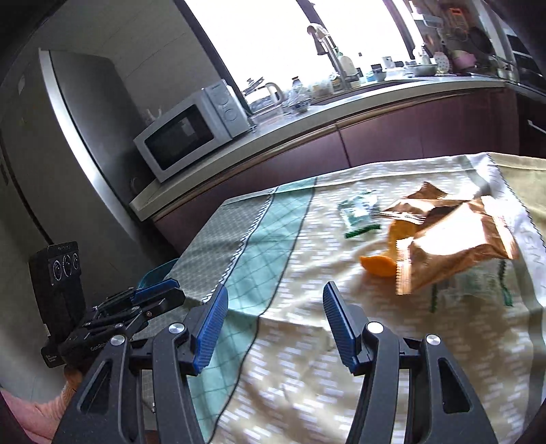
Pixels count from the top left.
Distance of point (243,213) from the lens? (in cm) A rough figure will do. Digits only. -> 42
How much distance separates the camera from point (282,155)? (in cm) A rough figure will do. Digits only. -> 62
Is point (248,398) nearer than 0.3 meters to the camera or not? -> Yes
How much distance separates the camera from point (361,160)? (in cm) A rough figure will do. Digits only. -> 65
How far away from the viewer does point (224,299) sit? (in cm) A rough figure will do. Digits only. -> 12
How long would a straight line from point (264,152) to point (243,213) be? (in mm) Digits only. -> 289
